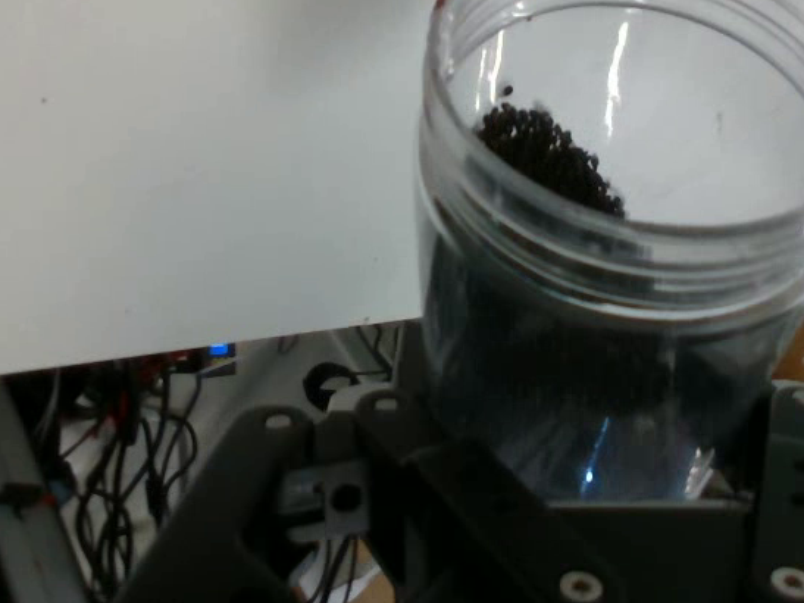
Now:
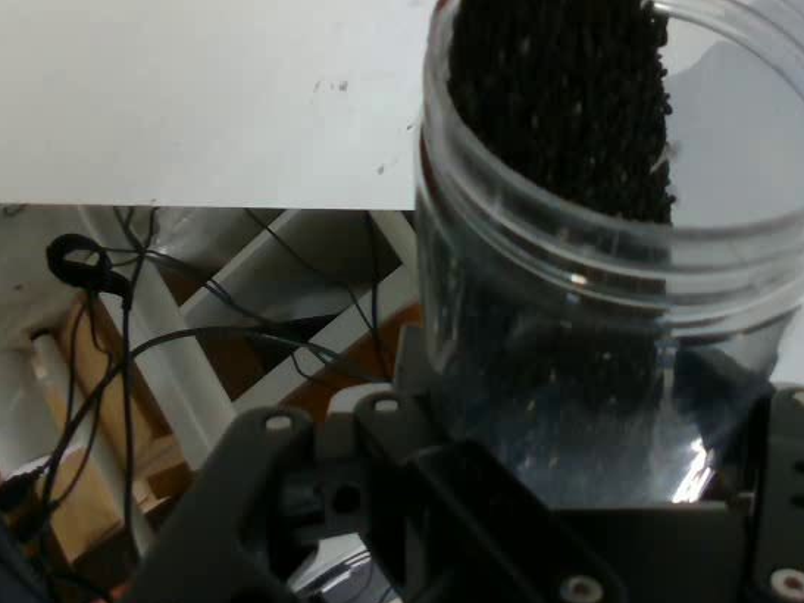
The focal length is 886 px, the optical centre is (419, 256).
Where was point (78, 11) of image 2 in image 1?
[242, 145]
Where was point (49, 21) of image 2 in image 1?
[216, 161]
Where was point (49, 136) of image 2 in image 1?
[245, 272]
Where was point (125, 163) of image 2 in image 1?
[326, 287]
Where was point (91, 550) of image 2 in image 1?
out of view
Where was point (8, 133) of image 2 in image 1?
[205, 275]
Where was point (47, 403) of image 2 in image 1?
hidden
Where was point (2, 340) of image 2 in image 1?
hidden
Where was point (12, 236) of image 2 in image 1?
[293, 372]
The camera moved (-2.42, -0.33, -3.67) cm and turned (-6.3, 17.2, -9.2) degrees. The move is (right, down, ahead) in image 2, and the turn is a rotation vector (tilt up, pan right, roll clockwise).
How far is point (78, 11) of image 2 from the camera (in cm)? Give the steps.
In image 1: (242, 145)
Lens distortion: small
With the camera's turn undone = (242, 145) rotated by (6.3, -17.2, 9.2) degrees = (-37, -29)
Parallax in x = -37 - 78 = -115 px
Pixels from centre = -37 - 419 = -456 px
Depth = (focal length × move right - pixels from centre × move ahead) / parallax = (886 × (-2.42) - (-456) × (-3.67)) / (-115) = (-2144.12 - 1673.52) / (-115) = -3817.64 / (-115) = 33.2 cm
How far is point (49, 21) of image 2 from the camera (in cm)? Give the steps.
In image 1: (216, 161)
Lens distortion: small
With the camera's turn undone = (216, 161) rotated by (6.3, -17.2, 9.2) degrees = (-72, -18)
Parallax in x = -72 - 49 = -121 px
Pixels from centre = -72 - 419 = -491 px
Depth = (focal length × move right - pixels from centre × move ahead) / parallax = (886 × (-2.42) - (-491) × (-3.67)) / (-121) = (-2144.12 - 1801.97) / (-121) = -3946.09 / (-121) = 32.6 cm
